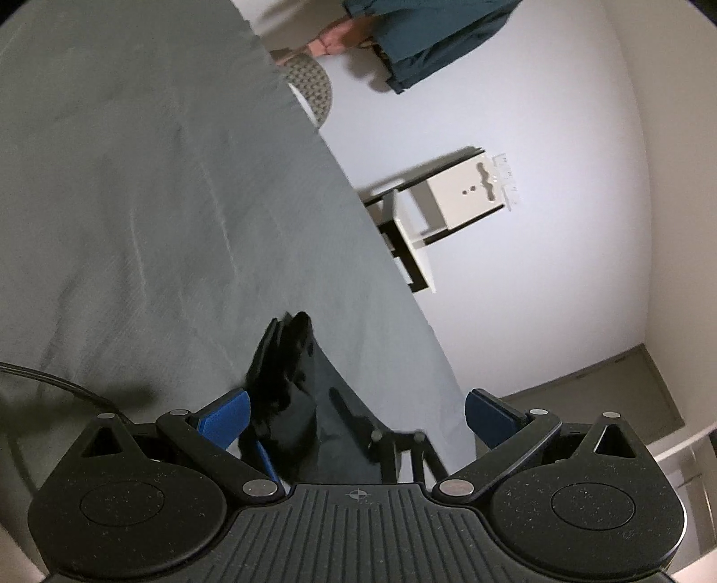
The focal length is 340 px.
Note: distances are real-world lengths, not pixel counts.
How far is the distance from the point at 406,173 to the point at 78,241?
173.0 centimetres

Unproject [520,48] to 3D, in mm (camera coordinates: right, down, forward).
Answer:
(790, -1261, 1108)

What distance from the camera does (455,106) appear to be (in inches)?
54.27

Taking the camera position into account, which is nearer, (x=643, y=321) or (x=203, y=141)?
(x=203, y=141)

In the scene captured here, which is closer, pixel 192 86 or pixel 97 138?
pixel 97 138

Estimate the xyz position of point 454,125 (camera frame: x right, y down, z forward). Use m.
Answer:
(0.481, -0.911, 1.447)

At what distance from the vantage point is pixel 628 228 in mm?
1655

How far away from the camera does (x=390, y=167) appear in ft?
5.360

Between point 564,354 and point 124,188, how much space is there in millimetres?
2945

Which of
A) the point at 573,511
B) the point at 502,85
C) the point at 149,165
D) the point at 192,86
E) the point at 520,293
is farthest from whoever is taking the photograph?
the point at 520,293

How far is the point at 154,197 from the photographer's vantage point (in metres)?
0.141

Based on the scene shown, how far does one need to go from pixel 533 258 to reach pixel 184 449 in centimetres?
216.3

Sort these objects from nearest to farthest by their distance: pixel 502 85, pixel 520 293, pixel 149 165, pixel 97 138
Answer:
pixel 97 138 → pixel 149 165 → pixel 502 85 → pixel 520 293

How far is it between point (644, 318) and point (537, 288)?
4.288ft

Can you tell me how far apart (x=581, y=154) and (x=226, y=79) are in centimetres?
192.5

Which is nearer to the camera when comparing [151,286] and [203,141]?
[151,286]

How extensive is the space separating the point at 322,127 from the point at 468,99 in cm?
75.3

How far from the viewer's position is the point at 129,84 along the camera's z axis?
12.4 cm

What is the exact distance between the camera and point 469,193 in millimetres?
1606

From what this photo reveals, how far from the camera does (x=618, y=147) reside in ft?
4.400

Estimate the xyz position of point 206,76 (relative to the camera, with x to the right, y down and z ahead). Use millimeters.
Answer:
(-122, -187, 201)

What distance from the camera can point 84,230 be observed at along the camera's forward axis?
10.0 cm

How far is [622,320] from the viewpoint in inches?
84.33
